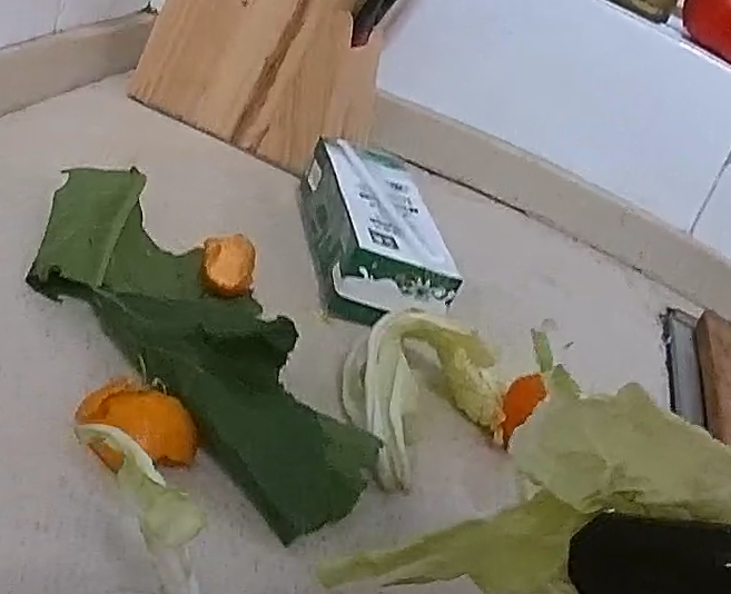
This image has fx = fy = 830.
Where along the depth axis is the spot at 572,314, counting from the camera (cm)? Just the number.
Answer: 49.6
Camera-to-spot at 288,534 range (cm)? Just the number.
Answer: 26.7
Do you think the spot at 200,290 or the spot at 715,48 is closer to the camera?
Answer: spot at 200,290
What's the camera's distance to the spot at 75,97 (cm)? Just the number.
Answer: 54.2
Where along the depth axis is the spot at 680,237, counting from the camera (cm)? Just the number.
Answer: 58.7
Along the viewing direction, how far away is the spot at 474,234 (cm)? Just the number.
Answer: 54.8
